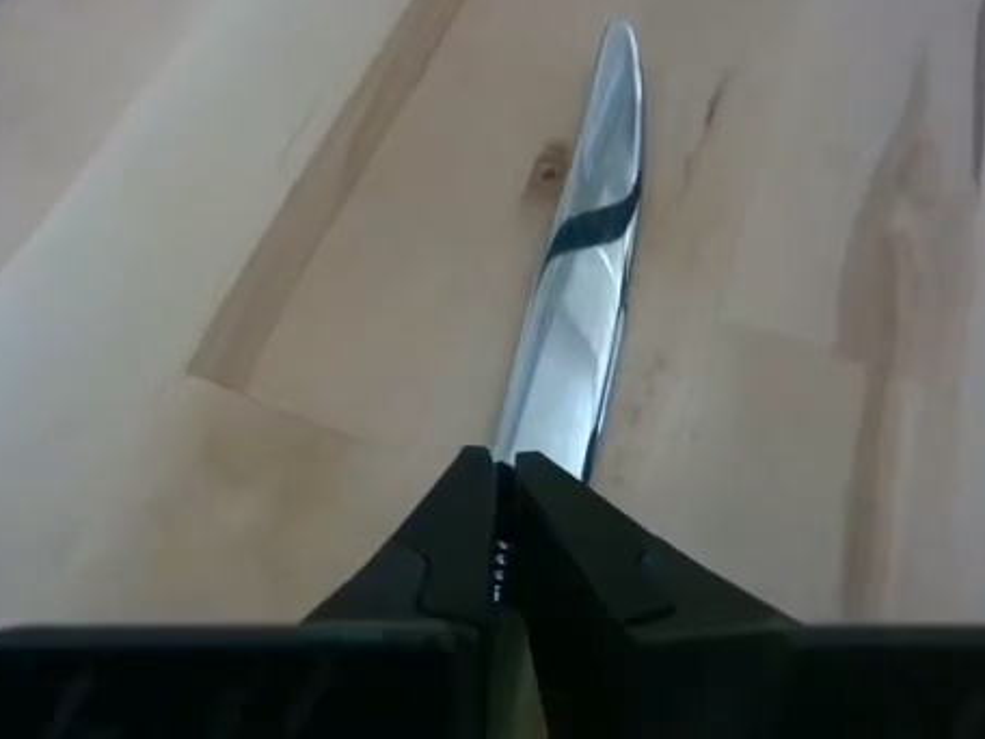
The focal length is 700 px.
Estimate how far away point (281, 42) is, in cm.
13.4
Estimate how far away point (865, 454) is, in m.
0.104
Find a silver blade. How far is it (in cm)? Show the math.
Location: (575, 318)
Edge pixels: (552, 238), (629, 257)
Size in the image = sqrt((629 - 552)^2 + (257 - 238)^2) = 79 px
Actual size: about 1.3 cm
Distance = focal length * actual size / size in the image = 700 * 1.3 / 79 = 11.5 cm
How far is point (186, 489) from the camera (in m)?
0.102
